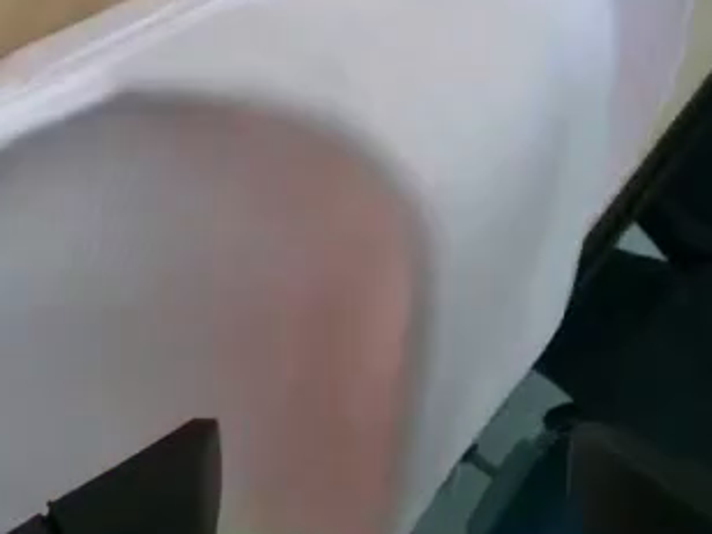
Find out if the point at (692, 445) is farther than 40 centimetres from the camera
(yes/no)
Answer: Yes
Work out how far the point at (179, 481) is from the camera's viewpoint.
Answer: 8.2 centimetres
Tell me the distance from the viewpoint to the point at (606, 331).
Answer: 57.5 centimetres
Please compute the straight-line distance between the point at (676, 313) and the point at (662, 458).
Answer: 48.5 centimetres
Estimate the camera's range to the point at (583, 340).
Answer: 59.1 centimetres
Relative to the point at (662, 458), how far back does the point at (676, 313) sit?
Answer: 44.7 centimetres
Please report the distance between the lens and the point at (162, 461).
Answer: 8.7 centimetres
The point at (162, 461) is how far from the point at (606, 331)?
Answer: 53.3 centimetres
